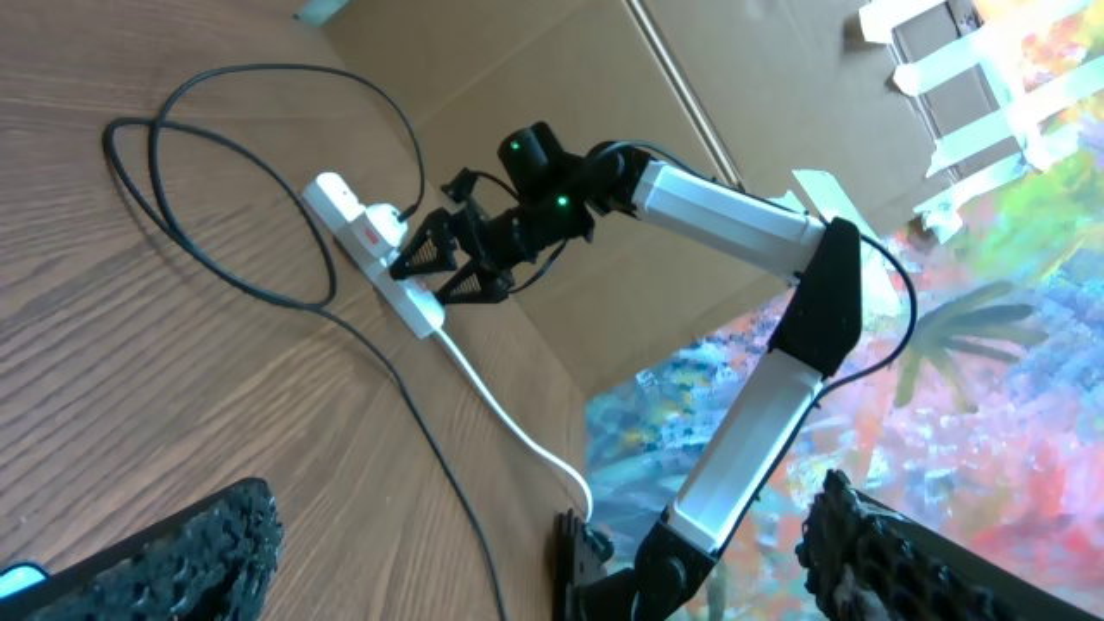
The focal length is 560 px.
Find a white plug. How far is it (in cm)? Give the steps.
Pixel: (366, 226)
Endpoints: (324, 173), (442, 317)
Size in pixels = sqrt((442 - 324)^2 + (317 - 173)^2) = 186 px
Physical size ≈ 20.1 cm
Distance from the camera = focal length * physical size / size in pixels = 560 * 20.1 / 186 = 60.5 cm
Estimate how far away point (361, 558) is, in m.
0.391
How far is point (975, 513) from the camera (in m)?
1.164
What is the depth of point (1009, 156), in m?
0.906
